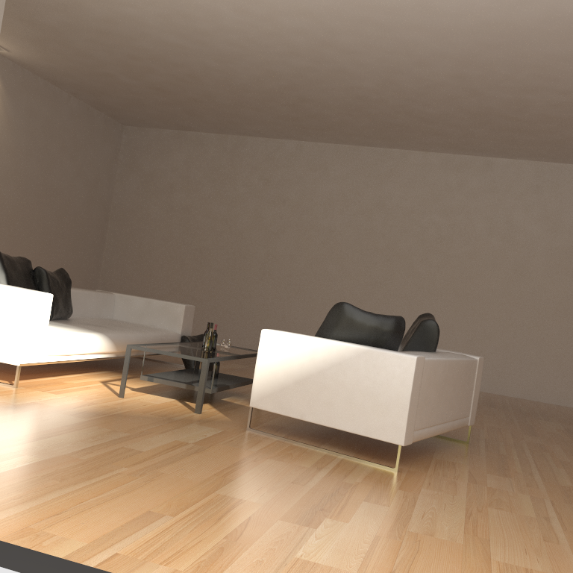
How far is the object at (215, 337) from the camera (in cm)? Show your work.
Edge pixels: (216, 323), (213, 351)
Actual size ≈ 24.6 cm
Size in the image = sqrt((216 - 213)^2 + (351 - 323)^2) = 28 px
Focal length ≈ 660 px
Depth = focal length * actual size / size in the image = 660 * 24.6 / 28 = 579.9 cm
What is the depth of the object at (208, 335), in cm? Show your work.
Edge pixels: (210, 322), (206, 352)
Actual size ≈ 26.5 cm
Size in the image = sqrt((210 - 206)^2 + (352 - 322)^2) = 30 px
Depth = focal length * actual size / size in the image = 660 * 26.5 / 30 = 583.0 cm
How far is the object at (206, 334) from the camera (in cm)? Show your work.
Edge pixels: (208, 322), (204, 350)
Actual size ≈ 25.3 cm
Size in the image = sqrt((208 - 204)^2 + (350 - 322)^2) = 28 px
Depth = focal length * actual size / size in the image = 660 * 25.3 / 28 = 596.4 cm
